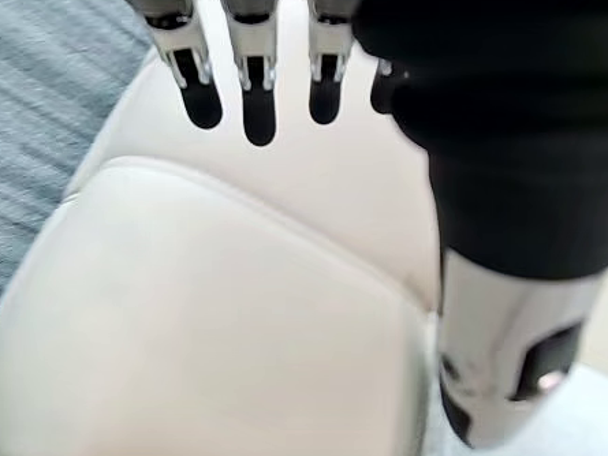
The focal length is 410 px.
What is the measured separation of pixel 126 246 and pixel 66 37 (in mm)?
490

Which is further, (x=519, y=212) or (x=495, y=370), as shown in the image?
(x=495, y=370)

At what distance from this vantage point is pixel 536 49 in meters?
0.050

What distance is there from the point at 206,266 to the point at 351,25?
0.219m

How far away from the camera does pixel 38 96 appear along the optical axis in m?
0.552

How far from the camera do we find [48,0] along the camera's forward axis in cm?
57.2

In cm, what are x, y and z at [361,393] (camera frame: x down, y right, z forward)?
(11.9, 4.1, 30.6)

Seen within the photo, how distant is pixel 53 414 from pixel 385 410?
22.1cm

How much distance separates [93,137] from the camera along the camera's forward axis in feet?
1.930

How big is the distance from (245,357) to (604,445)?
246 mm

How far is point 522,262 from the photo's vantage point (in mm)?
67

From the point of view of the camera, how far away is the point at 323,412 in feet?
0.925

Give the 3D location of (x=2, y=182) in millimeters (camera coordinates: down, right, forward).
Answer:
(-59, -384, 520)

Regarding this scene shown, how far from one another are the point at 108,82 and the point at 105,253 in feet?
1.501

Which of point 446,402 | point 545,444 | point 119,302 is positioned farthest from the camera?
point 545,444

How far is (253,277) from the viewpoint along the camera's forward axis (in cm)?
27.5

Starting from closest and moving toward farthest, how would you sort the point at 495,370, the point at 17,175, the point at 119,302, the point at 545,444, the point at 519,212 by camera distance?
the point at 519,212
the point at 495,370
the point at 119,302
the point at 545,444
the point at 17,175

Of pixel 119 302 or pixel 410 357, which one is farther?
pixel 410 357

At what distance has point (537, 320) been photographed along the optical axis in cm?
7.3

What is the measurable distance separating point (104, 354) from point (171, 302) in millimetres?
43

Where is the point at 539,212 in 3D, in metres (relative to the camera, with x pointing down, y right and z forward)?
(-0.002, 0.034, 0.061)

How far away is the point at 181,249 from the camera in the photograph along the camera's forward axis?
26.2cm

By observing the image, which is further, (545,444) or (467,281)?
(545,444)
